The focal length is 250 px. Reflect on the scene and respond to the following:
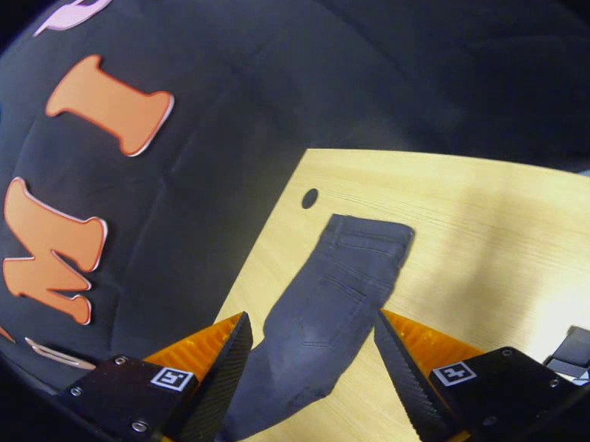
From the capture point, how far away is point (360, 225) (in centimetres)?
38.2

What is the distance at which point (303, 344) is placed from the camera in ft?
1.174

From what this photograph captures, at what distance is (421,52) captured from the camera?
0.393 m

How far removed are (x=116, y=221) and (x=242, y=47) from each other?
0.543 m

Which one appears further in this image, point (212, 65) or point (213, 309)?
point (213, 309)

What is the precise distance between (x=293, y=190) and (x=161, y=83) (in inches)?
17.61

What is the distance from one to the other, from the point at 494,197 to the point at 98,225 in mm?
685

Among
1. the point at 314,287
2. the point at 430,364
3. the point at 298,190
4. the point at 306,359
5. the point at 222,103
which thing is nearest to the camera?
the point at 430,364

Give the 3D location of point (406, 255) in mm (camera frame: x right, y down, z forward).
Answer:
(149, 54, 301)

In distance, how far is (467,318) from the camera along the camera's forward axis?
0.197 meters

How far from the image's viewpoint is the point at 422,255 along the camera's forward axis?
0.284m

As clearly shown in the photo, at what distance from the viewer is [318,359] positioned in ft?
1.047

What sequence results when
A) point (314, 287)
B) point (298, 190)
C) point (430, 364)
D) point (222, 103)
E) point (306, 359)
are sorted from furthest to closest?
1. point (298, 190)
2. point (222, 103)
3. point (314, 287)
4. point (306, 359)
5. point (430, 364)

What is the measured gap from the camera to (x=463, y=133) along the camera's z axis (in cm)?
55.8

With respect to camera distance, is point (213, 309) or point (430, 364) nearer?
point (430, 364)

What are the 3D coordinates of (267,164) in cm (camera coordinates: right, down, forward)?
(-7.2, -16.5, 61.6)

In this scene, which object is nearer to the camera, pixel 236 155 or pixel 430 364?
pixel 430 364

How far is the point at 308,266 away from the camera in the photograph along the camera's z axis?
0.447m

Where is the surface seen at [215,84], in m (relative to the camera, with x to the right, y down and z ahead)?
(-0.187, -0.352, 0.457)

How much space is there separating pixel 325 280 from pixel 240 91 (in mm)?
509

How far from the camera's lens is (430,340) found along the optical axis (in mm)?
91

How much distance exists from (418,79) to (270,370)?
0.825 m

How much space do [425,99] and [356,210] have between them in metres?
0.445
